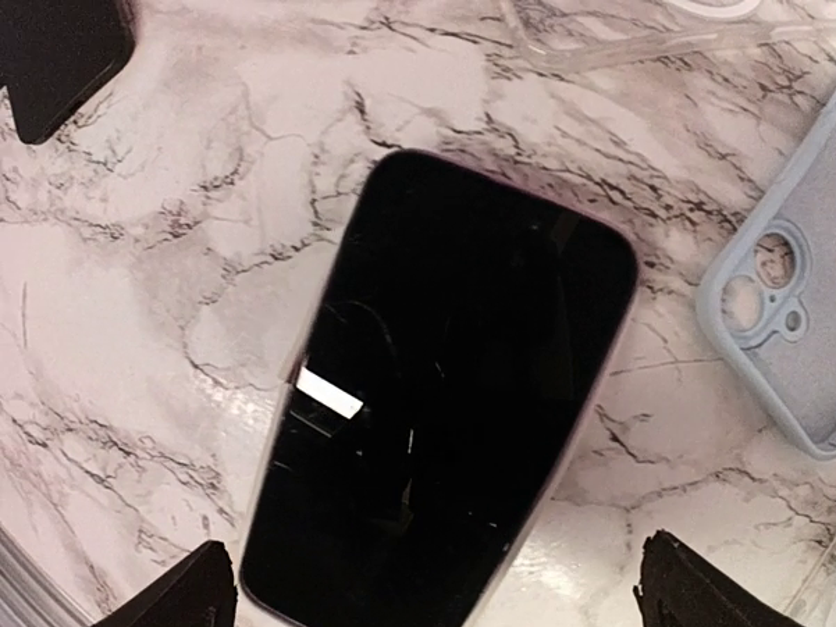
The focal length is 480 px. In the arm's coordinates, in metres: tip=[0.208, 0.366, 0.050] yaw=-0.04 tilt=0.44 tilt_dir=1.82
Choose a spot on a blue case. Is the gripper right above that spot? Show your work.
Blue case: at (811, 355)
Going straight down, the gripper lands at: (450, 527)
Offset right in the image ~ 0.109 m
Offset up in the image ~ 0.043 m
Image right, in the arm's axes = (cos(yaw), sin(yaw)) = (cos(-0.04), sin(-0.04)) = (0.999, -0.040)
Image up, in the arm's axes = (-sin(yaw), cos(yaw)) = (0.040, 0.999)
Move = offset right * image right + offset up * image up = 0.109 * (0.999, -0.040) + 0.043 * (0.040, 0.999) = (0.111, 0.039) m
New position = tip + move = (0.208, 0.366) + (0.111, 0.039) = (0.319, 0.405) m
Distance to move = sqrt(0.111**2 + 0.039**2) = 0.118 m
Lined up (within 0.02 m)? 0.118 >= 0.02, so no
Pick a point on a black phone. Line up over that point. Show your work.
Black phone: at (477, 298)
Going straight down, the gripper lands at: (450, 527)
Offset right in the image ~ 0.007 m
Offset up in the image ~ 0.059 m
Image right, in the arm's axes = (cos(yaw), sin(yaw)) = (cos(-0.04), sin(-0.04)) = (0.999, -0.040)
Image up, in the arm's axes = (-sin(yaw), cos(yaw)) = (0.040, 0.999)
Move = offset right * image right + offset up * image up = 0.007 * (0.999, -0.040) + 0.059 * (0.040, 0.999) = (0.009, 0.059) m
New position = tip + move = (0.208, 0.366) + (0.009, 0.059) = (0.217, 0.425) m
Distance to move = sqrt(0.009**2 + 0.059**2) = 0.060 m
Lined up before the move (within 0.02 m)? 0.060 >= 0.02, so no
